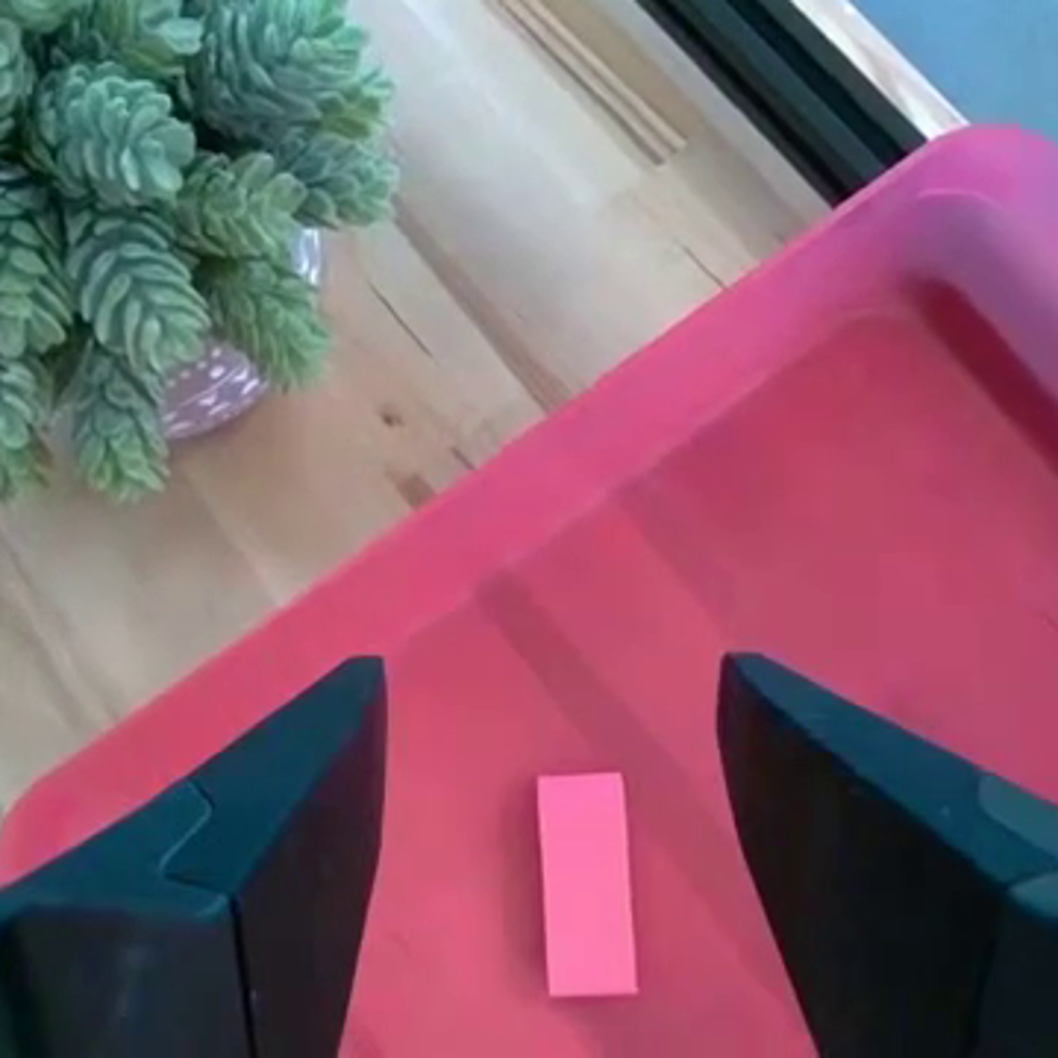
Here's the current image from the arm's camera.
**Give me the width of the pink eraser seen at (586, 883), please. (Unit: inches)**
0.8 in

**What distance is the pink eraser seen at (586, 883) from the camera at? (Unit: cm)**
23.0 cm

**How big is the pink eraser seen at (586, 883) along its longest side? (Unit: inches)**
2.0 in

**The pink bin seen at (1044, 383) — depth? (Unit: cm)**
23.8 cm

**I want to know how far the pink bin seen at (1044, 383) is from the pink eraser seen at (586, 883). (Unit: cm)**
16.9 cm

